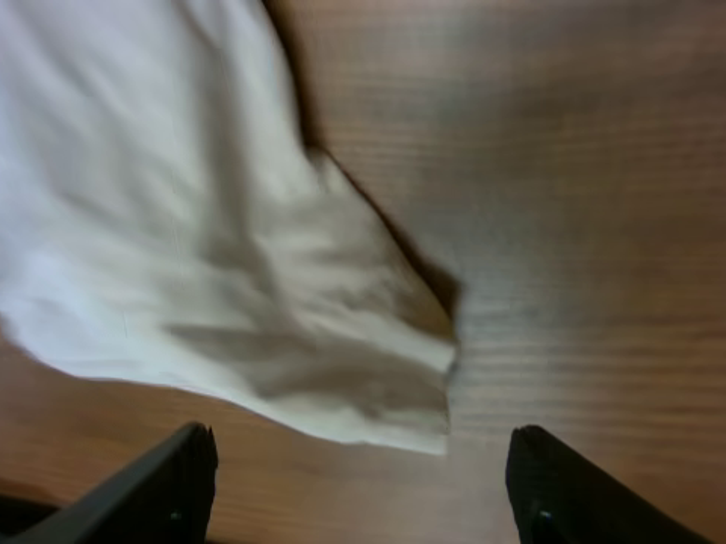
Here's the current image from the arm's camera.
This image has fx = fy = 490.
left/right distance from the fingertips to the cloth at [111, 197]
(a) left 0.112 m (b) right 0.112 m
a
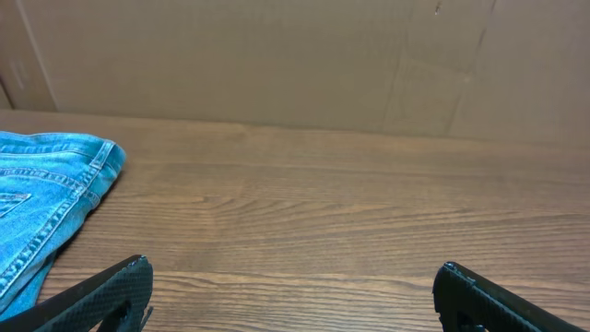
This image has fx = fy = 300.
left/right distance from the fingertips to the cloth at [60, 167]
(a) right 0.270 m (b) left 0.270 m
b
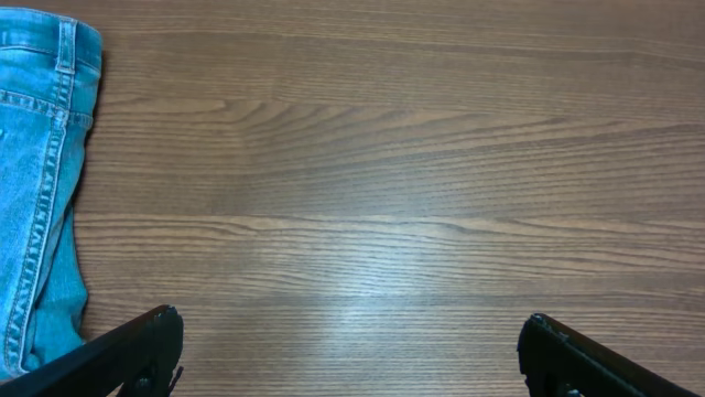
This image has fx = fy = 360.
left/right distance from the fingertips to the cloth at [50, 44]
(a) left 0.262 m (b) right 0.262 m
a
